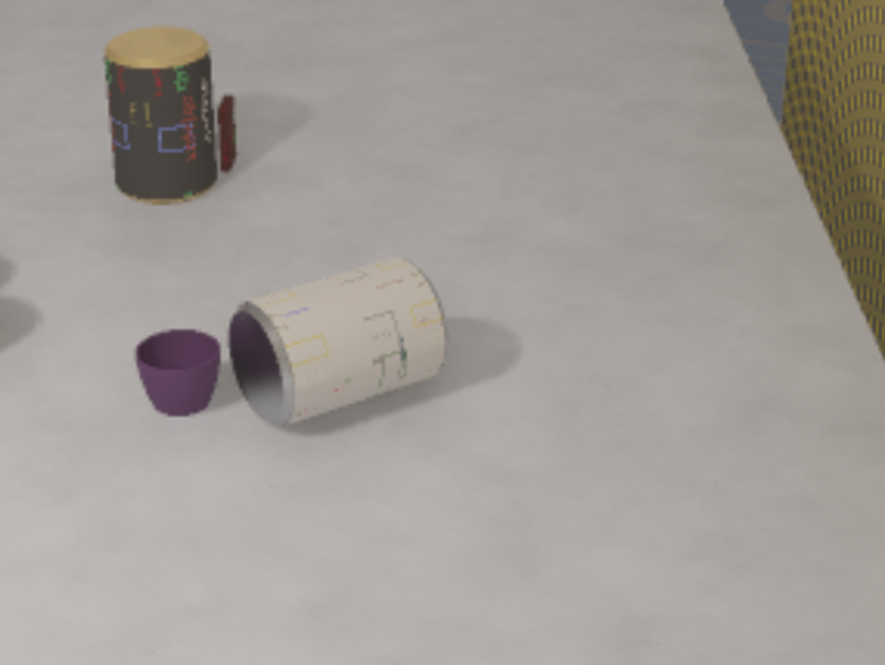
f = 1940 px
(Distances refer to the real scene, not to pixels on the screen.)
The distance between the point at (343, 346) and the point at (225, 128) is 37.2 centimeters.
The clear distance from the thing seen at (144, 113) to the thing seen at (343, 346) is 25.2 centimeters.
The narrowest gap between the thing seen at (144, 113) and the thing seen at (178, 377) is 24.7 centimeters.
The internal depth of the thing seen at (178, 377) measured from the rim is 2.9 centimeters.
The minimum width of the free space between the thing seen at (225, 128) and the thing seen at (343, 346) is 28.7 centimeters.
